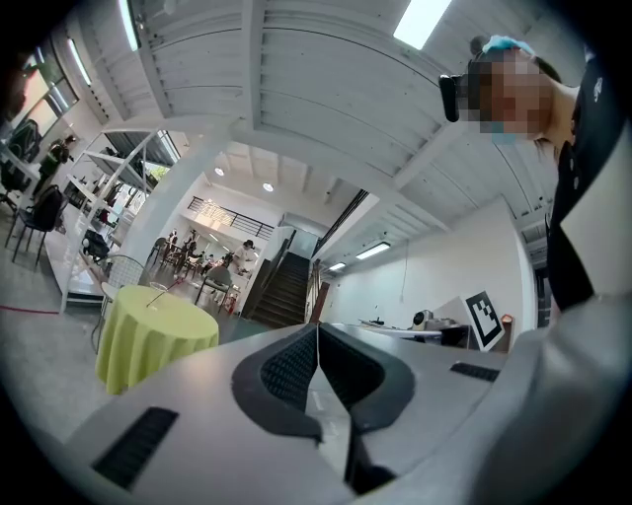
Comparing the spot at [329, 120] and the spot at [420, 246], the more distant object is the spot at [420, 246].
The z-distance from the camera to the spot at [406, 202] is 183 cm.
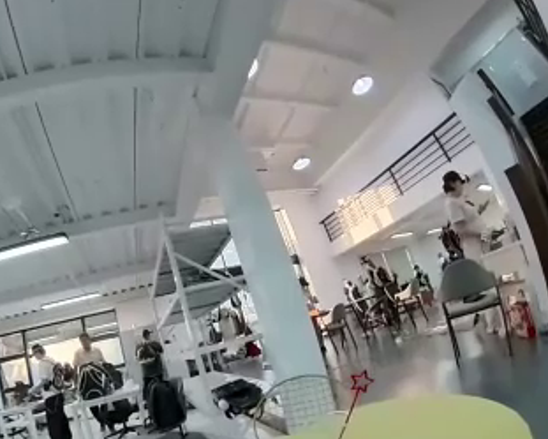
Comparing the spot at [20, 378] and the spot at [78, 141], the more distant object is the spot at [20, 378].
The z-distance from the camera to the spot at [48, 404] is 207 cm.
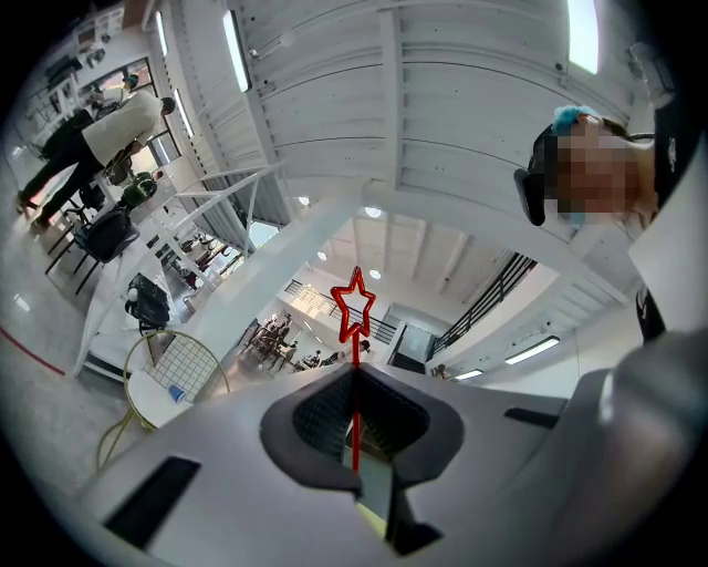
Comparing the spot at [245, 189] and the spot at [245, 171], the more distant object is the spot at [245, 189].
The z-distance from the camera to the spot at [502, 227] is 121 cm.
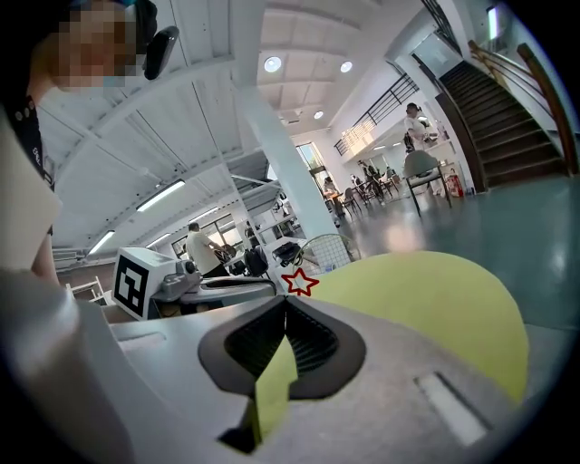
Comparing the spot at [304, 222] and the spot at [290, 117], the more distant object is the spot at [290, 117].
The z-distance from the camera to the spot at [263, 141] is 120 cm.
